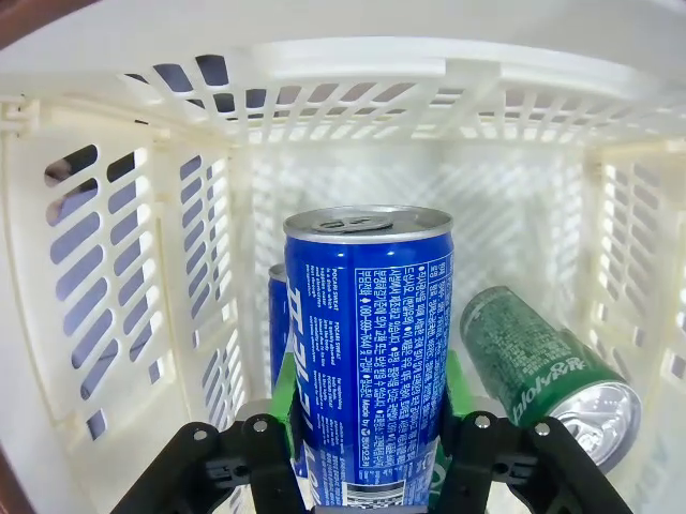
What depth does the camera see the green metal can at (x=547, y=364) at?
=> approximately 0.131 metres
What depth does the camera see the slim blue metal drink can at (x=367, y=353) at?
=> approximately 0.102 metres
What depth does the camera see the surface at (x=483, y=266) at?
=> approximately 0.232 metres
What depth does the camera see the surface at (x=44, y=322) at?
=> approximately 0.085 metres
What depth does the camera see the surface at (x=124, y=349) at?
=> approximately 0.126 metres
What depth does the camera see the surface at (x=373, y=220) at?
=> approximately 0.111 metres
